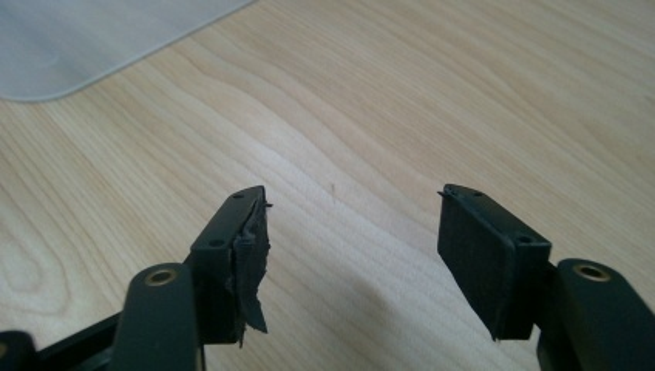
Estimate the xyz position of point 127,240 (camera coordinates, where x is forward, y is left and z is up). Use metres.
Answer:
(0.131, 0.078, -0.022)

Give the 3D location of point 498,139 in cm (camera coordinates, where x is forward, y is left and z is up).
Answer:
(17.6, -9.0, 2.4)

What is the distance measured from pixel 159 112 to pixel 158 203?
50mm

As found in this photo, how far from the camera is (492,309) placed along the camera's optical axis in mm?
73

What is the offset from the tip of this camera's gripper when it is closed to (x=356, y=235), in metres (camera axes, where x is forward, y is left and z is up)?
(0.030, -0.004, -0.015)

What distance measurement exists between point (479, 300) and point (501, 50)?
19.4 centimetres

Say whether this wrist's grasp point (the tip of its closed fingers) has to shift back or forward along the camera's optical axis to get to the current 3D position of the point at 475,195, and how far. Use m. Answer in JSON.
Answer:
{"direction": "back", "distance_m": 0.024}

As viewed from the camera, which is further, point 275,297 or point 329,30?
point 329,30

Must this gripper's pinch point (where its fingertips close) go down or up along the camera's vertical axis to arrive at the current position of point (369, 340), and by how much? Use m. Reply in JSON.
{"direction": "down", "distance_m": 0.051}

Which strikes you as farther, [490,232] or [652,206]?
[652,206]

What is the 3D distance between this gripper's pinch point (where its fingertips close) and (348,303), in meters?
0.042

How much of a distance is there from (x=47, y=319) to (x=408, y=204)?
14.4 cm

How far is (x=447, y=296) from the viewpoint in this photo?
0.134 metres

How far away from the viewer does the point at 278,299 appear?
127 mm

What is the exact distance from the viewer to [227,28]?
0.198 m

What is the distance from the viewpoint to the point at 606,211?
0.532 ft

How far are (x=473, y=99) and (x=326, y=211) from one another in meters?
0.111

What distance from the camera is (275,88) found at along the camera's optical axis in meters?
0.178

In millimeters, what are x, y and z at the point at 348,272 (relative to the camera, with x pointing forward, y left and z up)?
(134, -9, -35)

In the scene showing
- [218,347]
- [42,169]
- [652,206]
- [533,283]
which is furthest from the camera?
[652,206]

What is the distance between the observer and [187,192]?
0.472 feet

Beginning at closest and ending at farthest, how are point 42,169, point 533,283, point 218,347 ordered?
point 533,283, point 218,347, point 42,169

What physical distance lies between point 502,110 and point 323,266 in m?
0.136

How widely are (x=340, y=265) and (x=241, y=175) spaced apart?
2.32 inches

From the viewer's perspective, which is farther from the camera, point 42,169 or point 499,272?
point 42,169

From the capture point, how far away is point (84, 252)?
127mm

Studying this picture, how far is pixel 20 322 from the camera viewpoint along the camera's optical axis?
0.115 meters
